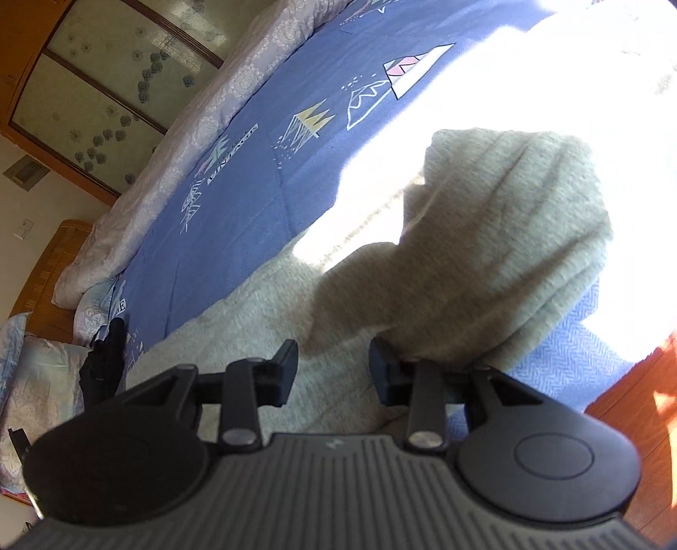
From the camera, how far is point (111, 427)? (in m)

0.050 m

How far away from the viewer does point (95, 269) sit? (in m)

1.050 m

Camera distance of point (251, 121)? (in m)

0.554 m

